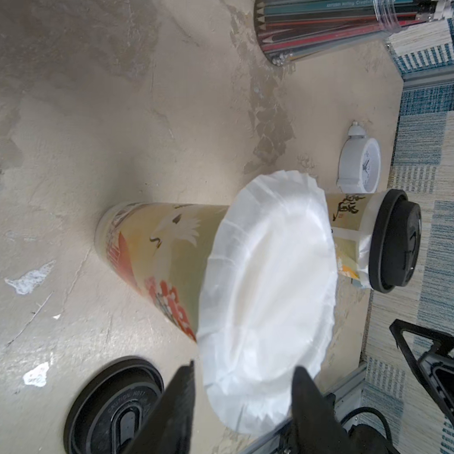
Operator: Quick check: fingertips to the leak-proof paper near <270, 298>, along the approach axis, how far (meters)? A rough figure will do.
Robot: About 0.04 m.
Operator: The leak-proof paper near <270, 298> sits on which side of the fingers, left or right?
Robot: Right.
